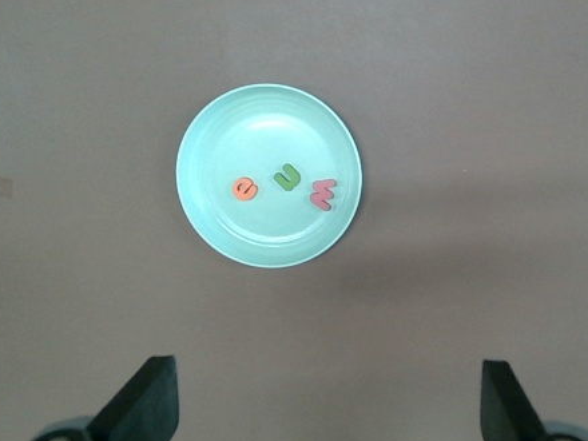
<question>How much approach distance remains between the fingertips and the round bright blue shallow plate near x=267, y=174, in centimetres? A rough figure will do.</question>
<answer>Estimated 41 cm.</answer>
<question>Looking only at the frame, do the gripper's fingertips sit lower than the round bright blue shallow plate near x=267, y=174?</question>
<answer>Yes.</answer>
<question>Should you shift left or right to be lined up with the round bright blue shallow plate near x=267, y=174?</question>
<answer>It's left for the round bright blue shallow plate near x=267, y=174.</answer>
